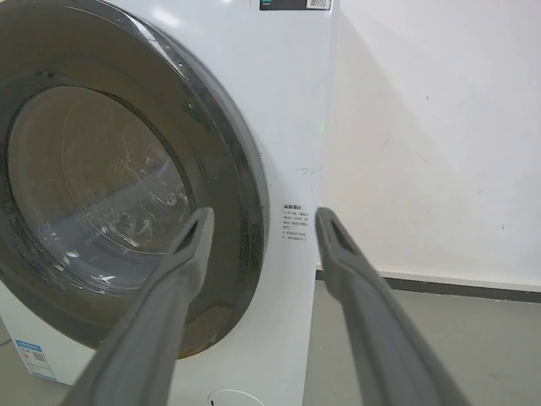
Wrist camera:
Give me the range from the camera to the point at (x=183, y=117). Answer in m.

Roughly 0.274 m.

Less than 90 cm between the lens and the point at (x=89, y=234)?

Yep.

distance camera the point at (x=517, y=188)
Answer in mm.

Roughly 764 mm.

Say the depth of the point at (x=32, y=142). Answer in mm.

Roughly 376 mm.

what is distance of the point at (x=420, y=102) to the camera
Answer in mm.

Roughly 723 mm.

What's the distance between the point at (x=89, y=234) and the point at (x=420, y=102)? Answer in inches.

Roughly 31.8 in.

